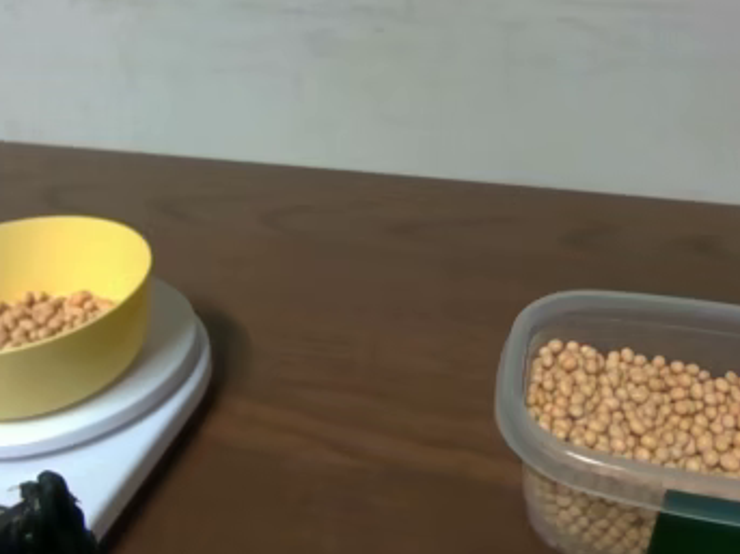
### Which one is more distant from the lens: the surface at (413, 171) or the surface at (329, 320)?
the surface at (413, 171)

### Is distance camera to the surface at (221, 468) smaller than 80 centimetres?
yes

### Is the surface at (337, 214) nearer the camera than the surface at (24, 274), or is it the reverse?
the surface at (24, 274)

### Which one's further back, the surface at (577, 46) or the surface at (93, 421)?
the surface at (577, 46)

### Calculate the distance from the surface at (577, 46) to the surface at (337, 214). (Unit: cm)
23.2 centimetres

